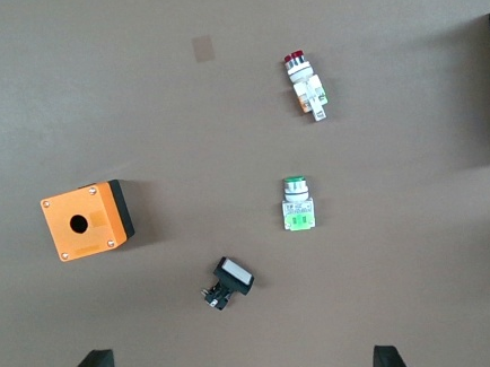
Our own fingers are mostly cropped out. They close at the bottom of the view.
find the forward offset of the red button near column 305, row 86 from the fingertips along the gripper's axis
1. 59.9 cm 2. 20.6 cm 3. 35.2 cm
3.
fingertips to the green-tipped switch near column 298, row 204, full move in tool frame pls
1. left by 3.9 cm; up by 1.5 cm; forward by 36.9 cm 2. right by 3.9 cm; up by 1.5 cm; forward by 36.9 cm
2.
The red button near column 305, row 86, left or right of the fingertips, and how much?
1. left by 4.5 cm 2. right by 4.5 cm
2.
